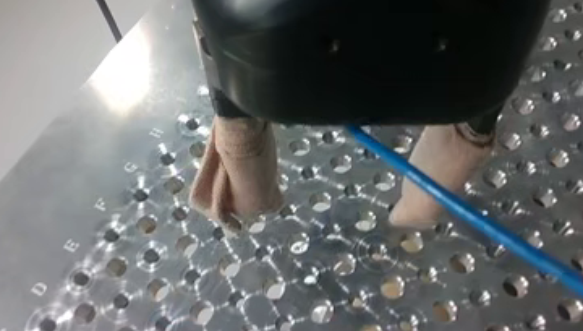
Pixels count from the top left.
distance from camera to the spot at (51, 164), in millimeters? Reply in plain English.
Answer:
From the lens, the spot at (51, 164) is about 226 mm away.
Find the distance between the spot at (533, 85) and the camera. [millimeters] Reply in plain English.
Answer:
The spot at (533, 85) lies at roughly 220 mm from the camera.
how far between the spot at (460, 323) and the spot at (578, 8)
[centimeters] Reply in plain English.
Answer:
The straight-line distance between the spot at (460, 323) and the spot at (578, 8) is 17.2 cm.
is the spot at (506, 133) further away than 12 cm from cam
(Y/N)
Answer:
Y
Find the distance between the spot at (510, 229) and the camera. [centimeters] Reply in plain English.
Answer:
From the lens, the spot at (510, 229) is about 18.9 cm away.
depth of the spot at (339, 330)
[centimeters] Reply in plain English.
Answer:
From the lens, the spot at (339, 330) is about 17.9 cm away.
